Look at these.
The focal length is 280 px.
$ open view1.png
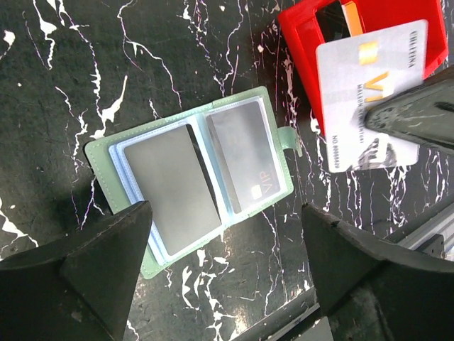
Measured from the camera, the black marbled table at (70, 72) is 17.2 cm away.
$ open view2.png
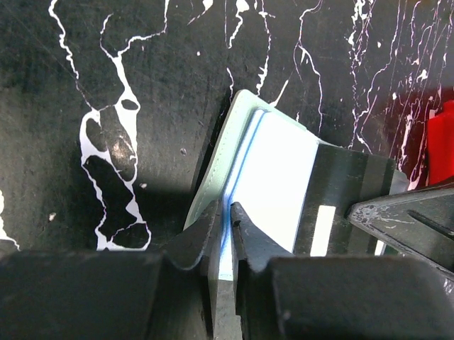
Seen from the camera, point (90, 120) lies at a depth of 11.6 cm.
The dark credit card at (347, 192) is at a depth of 18.5 cm.
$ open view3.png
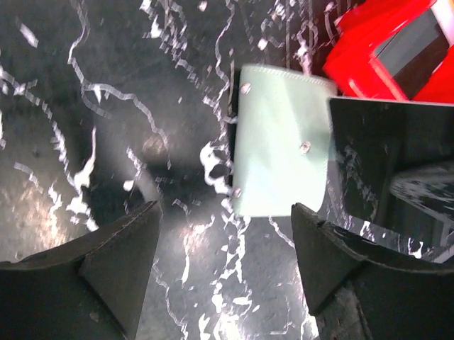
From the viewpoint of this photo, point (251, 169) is 19.1 cm away.
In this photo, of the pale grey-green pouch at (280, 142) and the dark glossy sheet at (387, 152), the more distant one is the pale grey-green pouch.
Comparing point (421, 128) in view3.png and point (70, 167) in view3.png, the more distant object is point (70, 167) in view3.png.
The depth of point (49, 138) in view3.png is 15.4 cm.
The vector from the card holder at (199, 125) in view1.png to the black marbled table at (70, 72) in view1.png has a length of 9.1 cm.
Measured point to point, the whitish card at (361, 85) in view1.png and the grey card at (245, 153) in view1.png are 10.5 cm apart.
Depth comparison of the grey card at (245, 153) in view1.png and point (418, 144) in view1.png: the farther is the grey card at (245, 153) in view1.png.
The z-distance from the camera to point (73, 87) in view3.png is 15.6 cm.
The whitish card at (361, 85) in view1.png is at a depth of 16.0 cm.
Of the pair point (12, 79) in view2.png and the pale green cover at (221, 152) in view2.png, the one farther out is the pale green cover at (221, 152) in view2.png.
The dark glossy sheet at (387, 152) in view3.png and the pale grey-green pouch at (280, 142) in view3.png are 8.1 cm apart.
